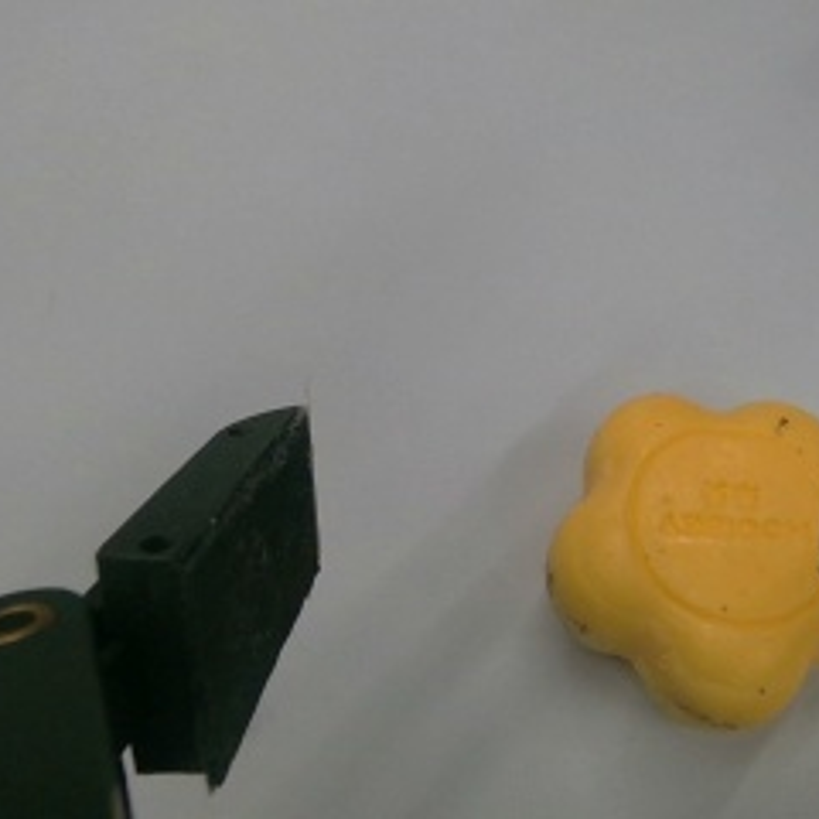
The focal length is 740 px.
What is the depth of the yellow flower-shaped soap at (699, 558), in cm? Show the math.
Physical size ≈ 6.2 cm
Endpoints: (666, 396), (734, 724)
Size in pixels = √((734 - 666)² + (724 - 396)²) = 335 px
Distance = focal length · physical size / size in pixels = 740 · 6.2 / 335 = 13.7 cm
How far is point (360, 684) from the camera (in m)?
0.156
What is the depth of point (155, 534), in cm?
7.0
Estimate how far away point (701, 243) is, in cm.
21.2
